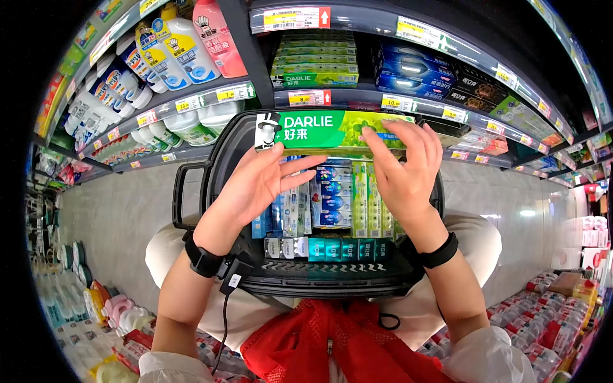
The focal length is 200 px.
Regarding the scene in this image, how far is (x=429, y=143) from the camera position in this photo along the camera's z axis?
17.8 cm

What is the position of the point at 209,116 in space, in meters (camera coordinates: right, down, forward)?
(-0.327, -0.253, 0.447)

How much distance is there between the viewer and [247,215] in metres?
0.229

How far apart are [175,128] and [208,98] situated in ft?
0.595

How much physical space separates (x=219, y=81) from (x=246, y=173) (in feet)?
1.075

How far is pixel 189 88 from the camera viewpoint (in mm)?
337

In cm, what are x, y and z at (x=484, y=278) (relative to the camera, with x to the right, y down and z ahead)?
(28.3, 13.0, 24.3)

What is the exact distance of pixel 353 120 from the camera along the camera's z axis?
0.201 metres

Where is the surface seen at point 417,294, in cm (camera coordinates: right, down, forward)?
(17.4, 16.6, 31.1)

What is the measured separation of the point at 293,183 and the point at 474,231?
30.6 centimetres

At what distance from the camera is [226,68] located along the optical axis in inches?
11.74

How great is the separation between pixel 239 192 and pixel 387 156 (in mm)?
160

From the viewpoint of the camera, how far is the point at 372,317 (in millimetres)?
333

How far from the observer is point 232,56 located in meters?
0.270

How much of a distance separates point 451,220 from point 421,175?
247mm

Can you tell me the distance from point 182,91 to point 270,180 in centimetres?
40.4

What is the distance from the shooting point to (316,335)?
26.1 centimetres

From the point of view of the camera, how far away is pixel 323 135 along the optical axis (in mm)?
201
